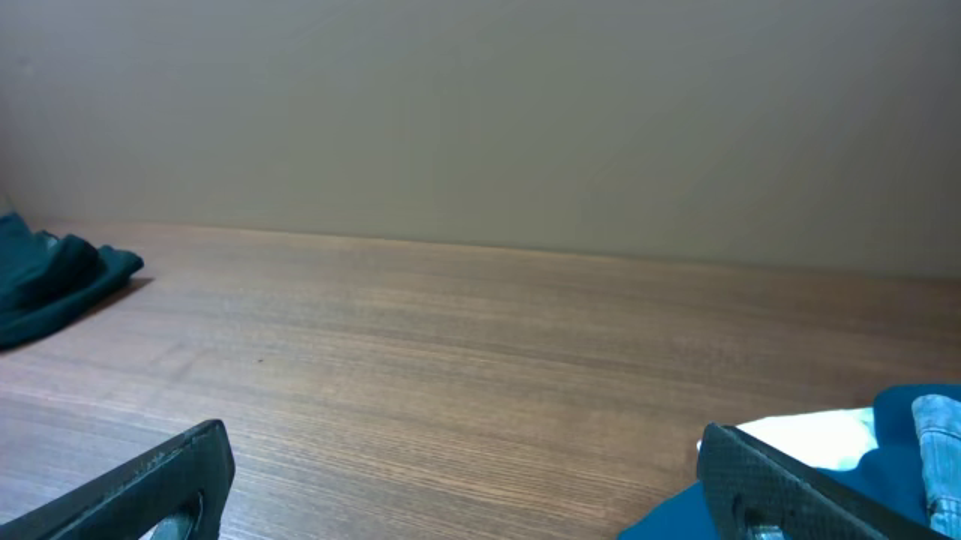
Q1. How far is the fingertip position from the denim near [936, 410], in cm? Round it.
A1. 35 cm.

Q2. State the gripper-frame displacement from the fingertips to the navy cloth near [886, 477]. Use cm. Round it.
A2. 23 cm to the right, then 15 cm down, then 13 cm forward.

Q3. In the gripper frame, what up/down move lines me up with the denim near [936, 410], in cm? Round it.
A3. 13 cm down.

